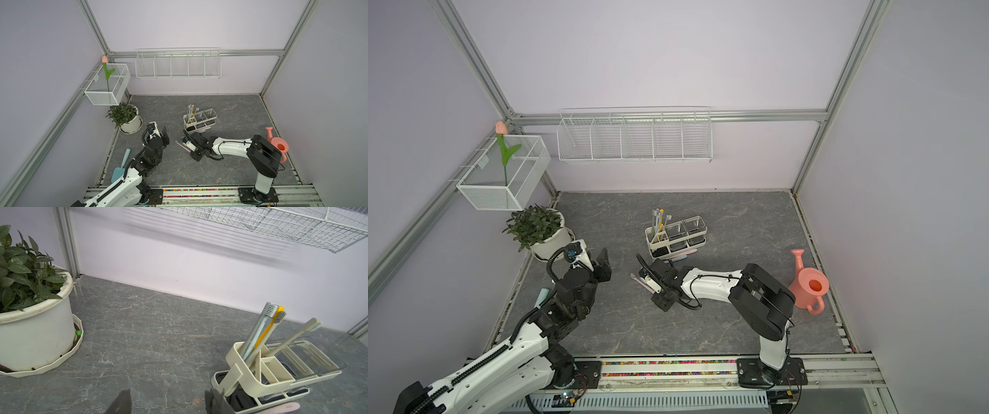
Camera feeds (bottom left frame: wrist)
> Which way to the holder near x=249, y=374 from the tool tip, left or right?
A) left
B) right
B
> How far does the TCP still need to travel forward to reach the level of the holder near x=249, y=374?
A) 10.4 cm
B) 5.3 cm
A
